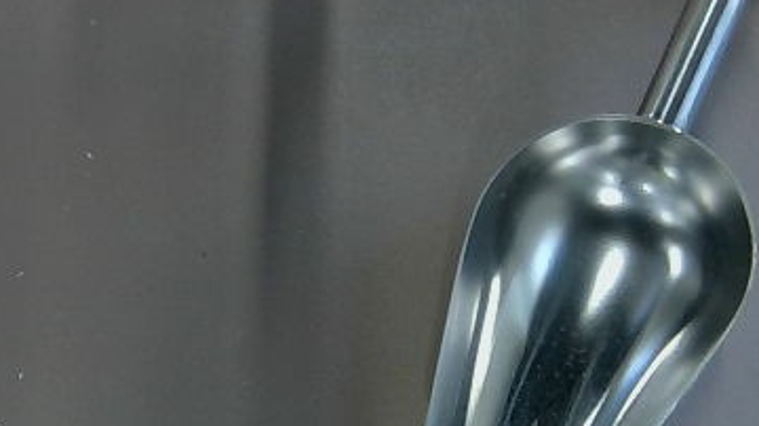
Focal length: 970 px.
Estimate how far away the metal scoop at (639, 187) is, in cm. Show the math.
Real size ≈ 8.0 cm
Opposite edges: (558, 131), (751, 264)
Size in the image = √((751 - 558)² + (264 - 131)²) = 234 px
Depth = focal length × real size / size in the image = 970 × 8.0 / 234 = 33.2 cm
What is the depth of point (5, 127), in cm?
41.6
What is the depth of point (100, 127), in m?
0.411
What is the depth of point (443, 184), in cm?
39.3
